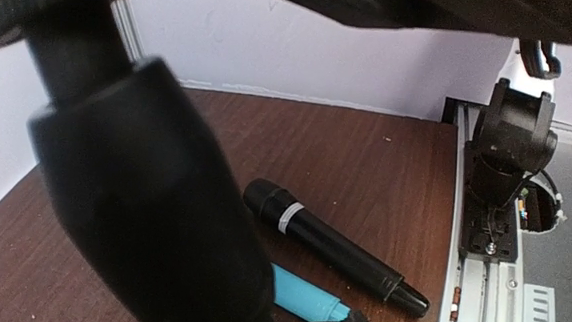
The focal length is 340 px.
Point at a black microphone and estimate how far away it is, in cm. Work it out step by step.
Location: (331, 246)
Edges: (328, 262), (345, 237)
Size in pixels = √((345 - 328)² + (262 - 237)²) = 30 px
Physical size ≈ 3.0 cm
Distance = focal length · physical size / size in pixels = 340 · 3.0 / 30 = 34.0 cm
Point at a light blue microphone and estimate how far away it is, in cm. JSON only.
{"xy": [306, 296], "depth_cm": 28.2}
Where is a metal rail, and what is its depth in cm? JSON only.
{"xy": [476, 301], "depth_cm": 27.5}
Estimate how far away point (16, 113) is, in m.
0.51
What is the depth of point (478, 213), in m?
0.34
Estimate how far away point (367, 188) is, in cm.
41.5
